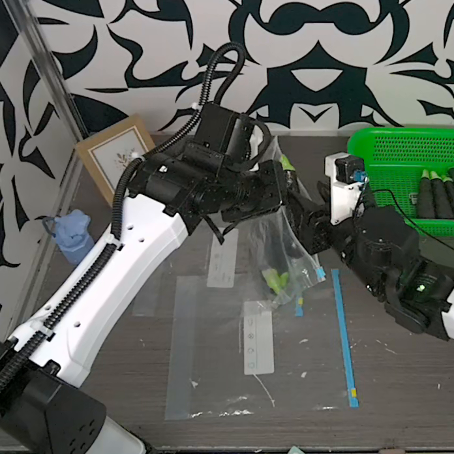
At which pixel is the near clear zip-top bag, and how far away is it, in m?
(237, 345), 0.897 m
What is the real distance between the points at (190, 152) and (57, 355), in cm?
25.1
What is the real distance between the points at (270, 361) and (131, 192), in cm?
49.6
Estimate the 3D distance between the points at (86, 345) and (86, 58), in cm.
83.4
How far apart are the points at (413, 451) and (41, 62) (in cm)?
105.2
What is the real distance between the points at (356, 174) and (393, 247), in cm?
11.2
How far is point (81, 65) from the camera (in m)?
1.120
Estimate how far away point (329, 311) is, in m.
0.933
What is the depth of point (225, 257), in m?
1.007
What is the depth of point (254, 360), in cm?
88.2
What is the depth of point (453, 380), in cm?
86.1
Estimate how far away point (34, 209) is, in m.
1.041
